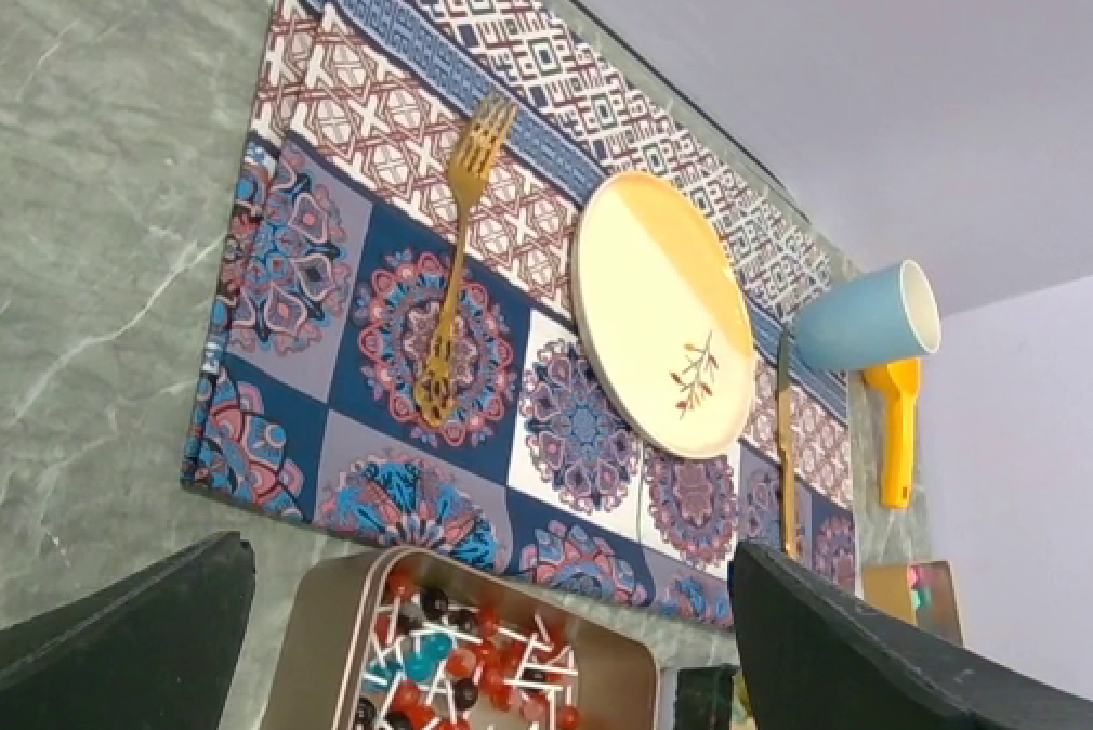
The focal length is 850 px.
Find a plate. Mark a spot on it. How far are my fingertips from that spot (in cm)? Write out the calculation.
Where the fingertips would meet: at (489, 557), depth ≈ 14.9 cm
Plate: at (659, 297), depth ≈ 60.2 cm
Ahead = object depth − fingertip depth = 60.2 − 14.9 = 45.3 cm
Right of the fingertips ≈ 10.2 cm
Down from the fingertips ≈ -13.0 cm
Straight-line distance = √(ahead² + right² + down²) = √(45.3² + 10.2² + (-13.0)²) = 48.2 cm
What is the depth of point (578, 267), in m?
0.53
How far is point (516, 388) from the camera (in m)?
0.49
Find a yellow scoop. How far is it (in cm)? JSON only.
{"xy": [894, 380], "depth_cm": 82.7}
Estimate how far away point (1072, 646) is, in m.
0.83
